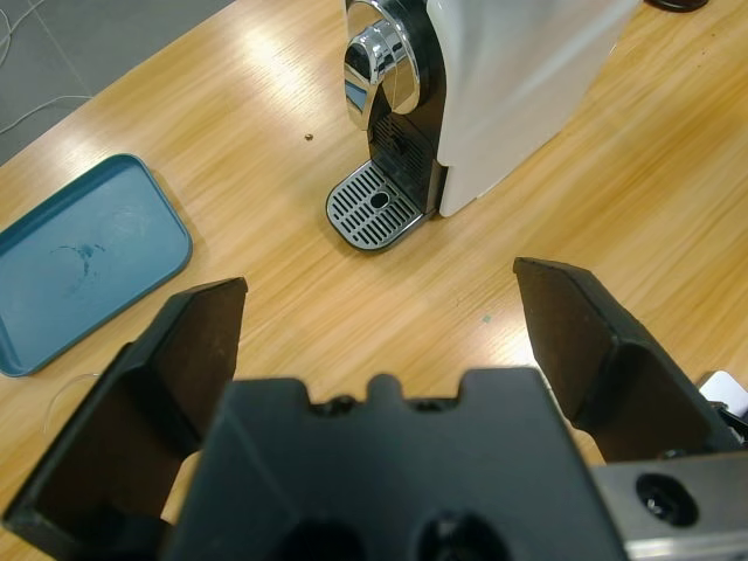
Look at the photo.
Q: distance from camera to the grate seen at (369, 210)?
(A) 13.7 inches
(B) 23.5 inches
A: (A)
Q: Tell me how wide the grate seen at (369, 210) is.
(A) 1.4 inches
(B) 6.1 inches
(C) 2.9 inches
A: (C)
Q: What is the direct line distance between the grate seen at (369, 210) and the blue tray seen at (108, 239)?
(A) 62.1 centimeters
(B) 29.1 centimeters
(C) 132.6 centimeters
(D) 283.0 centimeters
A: (B)
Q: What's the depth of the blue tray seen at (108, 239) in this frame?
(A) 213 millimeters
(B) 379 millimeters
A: (B)
